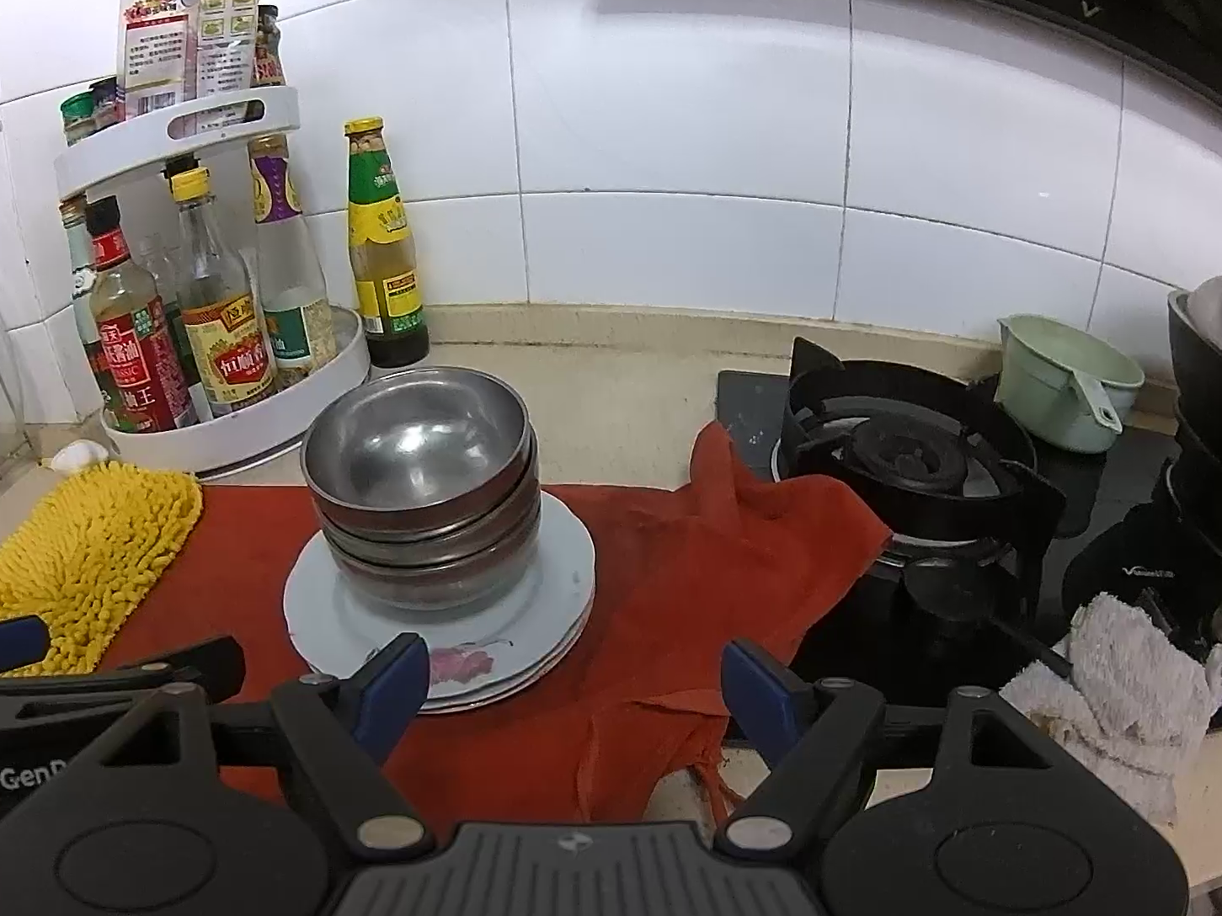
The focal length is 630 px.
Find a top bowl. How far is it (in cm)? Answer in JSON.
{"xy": [420, 450], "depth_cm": 32.1}
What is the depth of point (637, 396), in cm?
56.7
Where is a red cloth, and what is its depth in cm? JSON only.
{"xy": [724, 556], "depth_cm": 34.4}
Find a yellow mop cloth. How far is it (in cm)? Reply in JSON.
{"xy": [93, 549], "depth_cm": 39.7}
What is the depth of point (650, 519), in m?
0.410
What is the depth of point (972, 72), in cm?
40.5
